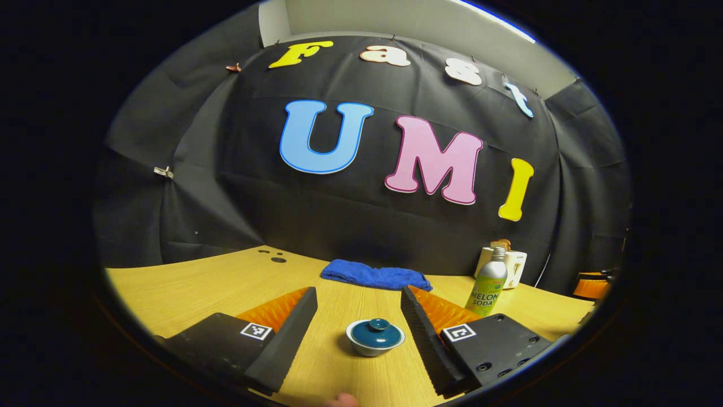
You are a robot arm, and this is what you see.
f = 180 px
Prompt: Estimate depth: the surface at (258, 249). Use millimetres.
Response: 650

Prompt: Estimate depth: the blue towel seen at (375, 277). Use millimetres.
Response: 543

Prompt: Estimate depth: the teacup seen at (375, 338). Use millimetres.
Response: 170

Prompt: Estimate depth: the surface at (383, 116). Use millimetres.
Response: 648

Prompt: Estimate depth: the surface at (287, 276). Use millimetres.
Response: 454

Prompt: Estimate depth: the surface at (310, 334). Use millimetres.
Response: 212

